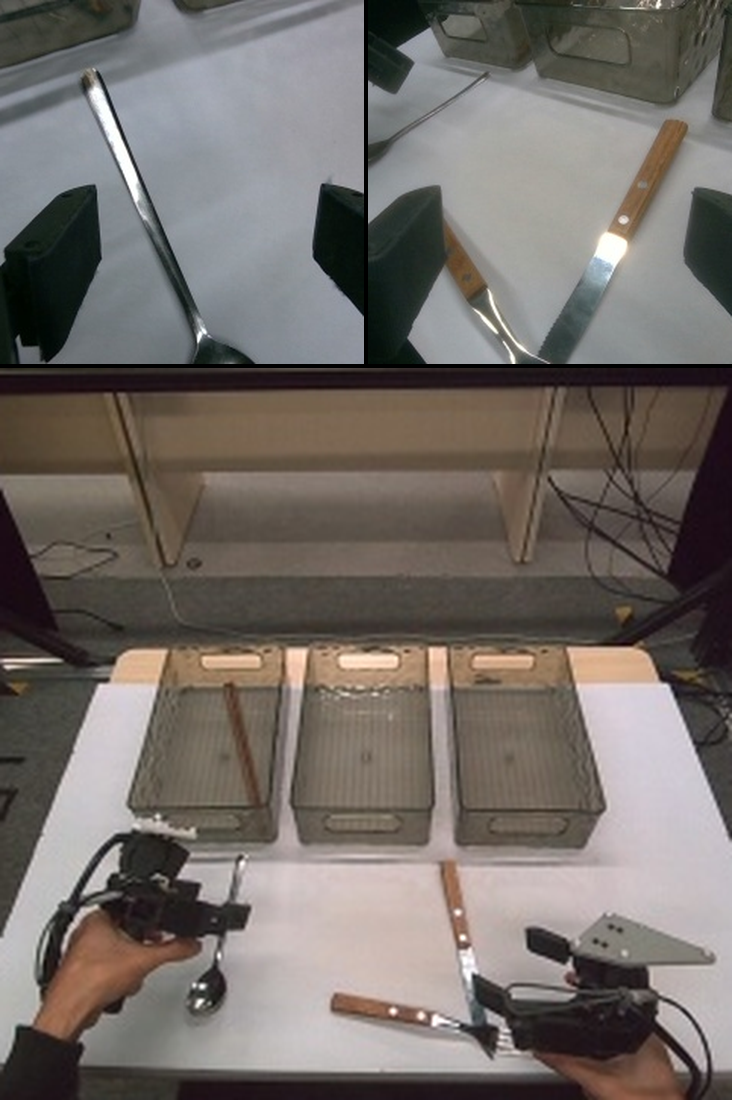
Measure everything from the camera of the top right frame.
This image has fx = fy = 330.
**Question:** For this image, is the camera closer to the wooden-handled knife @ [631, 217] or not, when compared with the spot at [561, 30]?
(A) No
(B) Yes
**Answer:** (B) Yes

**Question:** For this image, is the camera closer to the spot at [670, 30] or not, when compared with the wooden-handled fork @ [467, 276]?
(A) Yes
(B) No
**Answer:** (B) No

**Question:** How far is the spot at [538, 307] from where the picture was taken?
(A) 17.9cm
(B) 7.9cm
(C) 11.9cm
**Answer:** (A) 17.9cm

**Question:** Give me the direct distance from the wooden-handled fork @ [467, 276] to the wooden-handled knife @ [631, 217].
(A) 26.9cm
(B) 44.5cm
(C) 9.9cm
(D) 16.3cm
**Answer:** (C) 9.9cm

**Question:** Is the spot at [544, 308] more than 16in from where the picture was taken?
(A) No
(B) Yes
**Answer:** (A) No

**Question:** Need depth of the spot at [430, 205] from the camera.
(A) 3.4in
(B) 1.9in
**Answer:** (A) 3.4in

